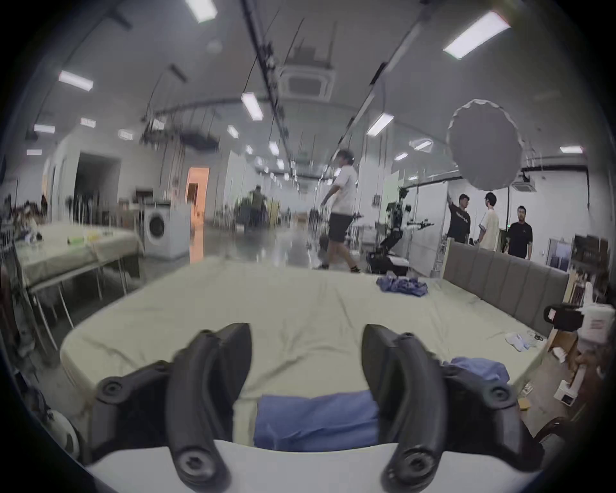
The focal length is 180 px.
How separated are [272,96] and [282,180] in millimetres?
3970

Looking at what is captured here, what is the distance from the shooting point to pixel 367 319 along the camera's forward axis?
0.663 meters

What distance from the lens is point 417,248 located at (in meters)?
3.304

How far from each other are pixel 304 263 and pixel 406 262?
1.758m

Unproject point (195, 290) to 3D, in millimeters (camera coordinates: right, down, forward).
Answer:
(-491, 189, 688)

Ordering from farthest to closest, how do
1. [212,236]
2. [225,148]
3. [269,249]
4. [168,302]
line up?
[225,148] > [212,236] > [269,249] > [168,302]

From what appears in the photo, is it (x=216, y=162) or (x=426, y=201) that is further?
(x=216, y=162)

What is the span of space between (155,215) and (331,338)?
287.5 cm

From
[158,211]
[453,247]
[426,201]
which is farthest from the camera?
[426,201]

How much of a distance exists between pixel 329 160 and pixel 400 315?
7828 millimetres

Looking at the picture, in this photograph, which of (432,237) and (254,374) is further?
(432,237)

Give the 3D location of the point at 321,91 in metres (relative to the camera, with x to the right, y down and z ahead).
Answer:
(0.256, -3.011, 2.687)

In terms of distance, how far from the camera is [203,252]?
2.908 metres

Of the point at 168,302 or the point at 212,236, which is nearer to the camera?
the point at 168,302

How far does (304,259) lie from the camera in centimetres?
344.3

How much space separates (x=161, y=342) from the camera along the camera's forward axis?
0.345m

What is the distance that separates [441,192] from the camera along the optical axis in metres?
2.559

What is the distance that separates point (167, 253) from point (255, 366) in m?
2.655

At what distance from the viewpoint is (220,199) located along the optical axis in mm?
6763

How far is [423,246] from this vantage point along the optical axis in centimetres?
311.8

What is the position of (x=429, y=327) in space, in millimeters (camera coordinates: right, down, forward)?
(499, 331, 596)

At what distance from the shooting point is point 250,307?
64.6 cm

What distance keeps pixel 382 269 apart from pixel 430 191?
1846 mm
